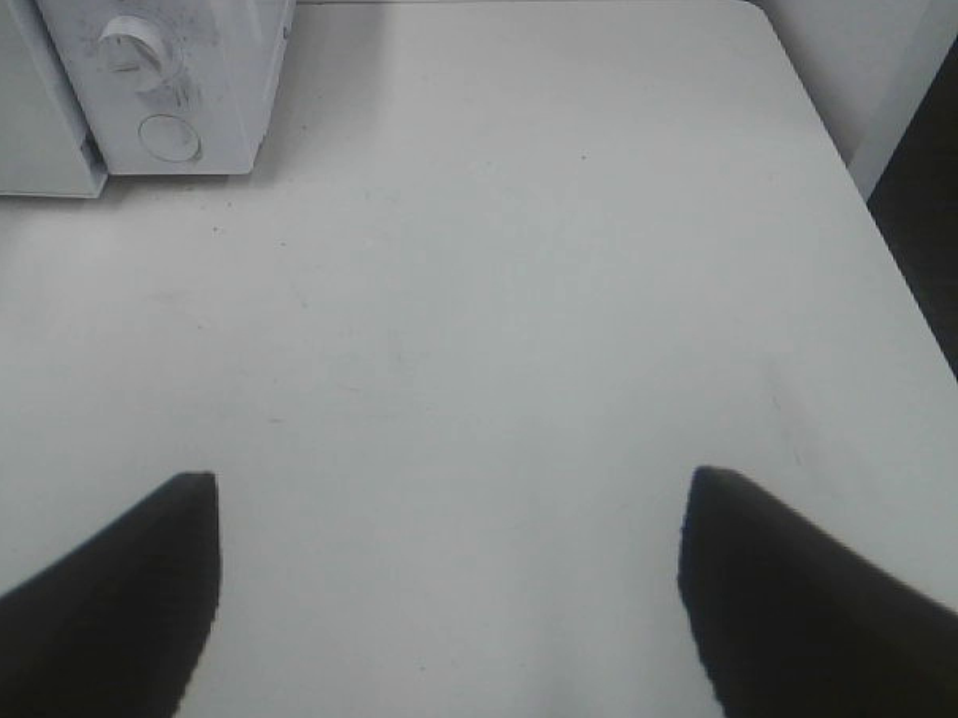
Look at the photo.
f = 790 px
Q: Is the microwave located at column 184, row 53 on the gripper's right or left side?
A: left
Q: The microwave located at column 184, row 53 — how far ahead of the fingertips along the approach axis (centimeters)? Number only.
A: 37.6
